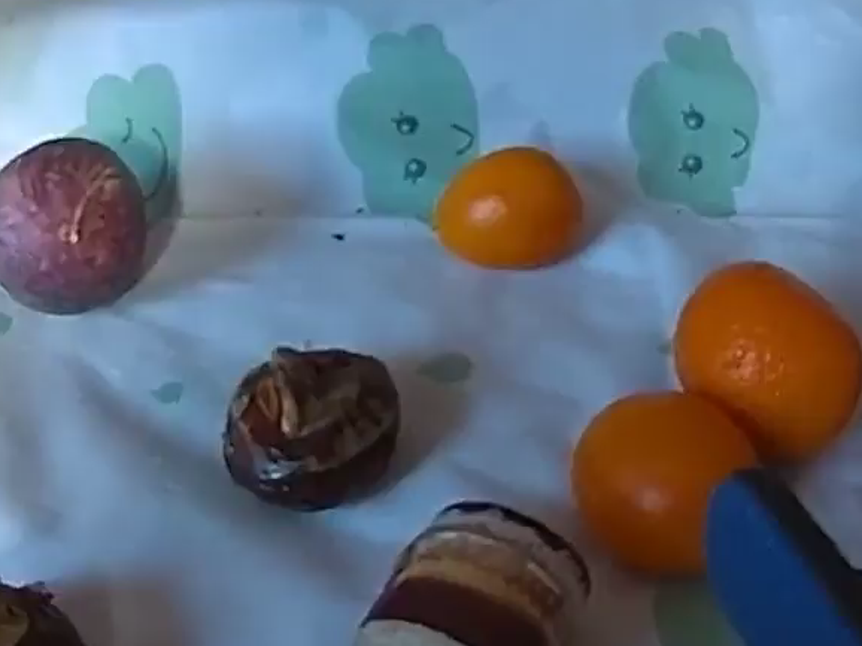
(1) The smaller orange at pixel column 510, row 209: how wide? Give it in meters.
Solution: 0.04 m
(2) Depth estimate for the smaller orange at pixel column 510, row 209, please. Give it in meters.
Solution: 0.25 m
